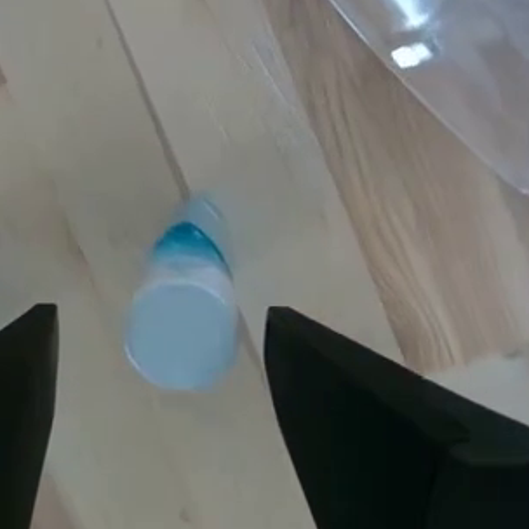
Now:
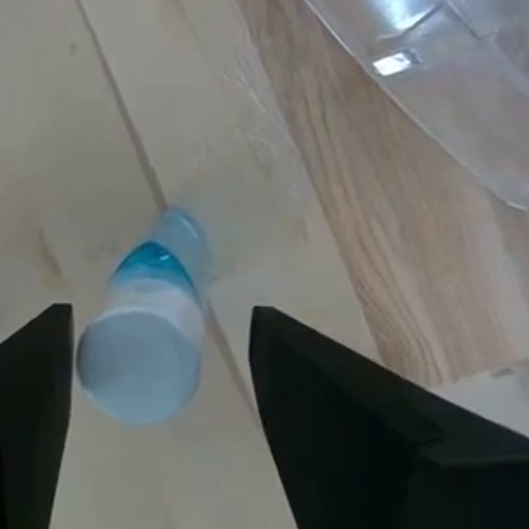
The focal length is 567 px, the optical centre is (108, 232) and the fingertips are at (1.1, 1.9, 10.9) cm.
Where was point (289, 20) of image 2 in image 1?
[310, 13]
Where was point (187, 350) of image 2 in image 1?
[224, 319]
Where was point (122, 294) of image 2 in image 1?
[160, 270]
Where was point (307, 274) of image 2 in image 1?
[326, 262]
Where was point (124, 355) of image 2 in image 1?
[164, 324]
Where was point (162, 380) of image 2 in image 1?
[200, 347]
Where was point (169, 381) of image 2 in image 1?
[207, 349]
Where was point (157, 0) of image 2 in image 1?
out of view
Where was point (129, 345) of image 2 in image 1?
[169, 314]
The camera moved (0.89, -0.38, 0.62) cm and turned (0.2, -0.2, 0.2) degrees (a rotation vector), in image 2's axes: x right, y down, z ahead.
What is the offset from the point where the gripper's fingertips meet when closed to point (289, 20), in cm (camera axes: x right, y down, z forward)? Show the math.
Match in image 1: (310, 13)
Lens distortion: small
With the camera's turn undone = (310, 13) rotated by (-0.2, 0.2, -0.2) degrees = (311, 14)
Disparity in x = 311 - 289 = 22 px
Pixels from centre = 311 - 108 = 203 px
Depth = (focal length * move right - pixels from centre * move ahead) / disparity = (567 * 0.89 - 203 * 0.62) / 22 = (504.63 - 125.86) / 22 = 378.77 / 22 = 17.2 cm
Right of the camera = (x - centre x) * depth / focal length = (289 - 108) * 17.2 / 567 = 5.5 cm
Down from the camera = (y - centre y) * depth / focal length = (20 - 232) * 17.2 / 567 = -6.4 cm
Offset = (right, down, depth) - fingertips = (5.5, -6.4, 17.2) - (1.1, 1.9, 10.9) = (4.4, -8.3, 6.3) cm
Is that point where the fingertips would close? no
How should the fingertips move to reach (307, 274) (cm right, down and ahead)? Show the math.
Match in image 1: (326, 262)
Lens distortion: small, but the point shifts too little to triangulate reliably
Depth by eye ≈ 17.9 cm
Right of the camera = (x - centre x) * depth / focal length = (307 - 108) * 17.9 / 567 = 6.3 cm
Down from the camera = (y - centre y) * depth / focal length = (274 - 232) * 17.9 / 567 = 1.3 cm
Offset = (right, down, depth) - fingertips = (6.3, 1.3, 17.9) - (1.1, 1.9, 10.9) = (5.2, -0.6, 7.0) cm
Is that point where the fingertips would close? no
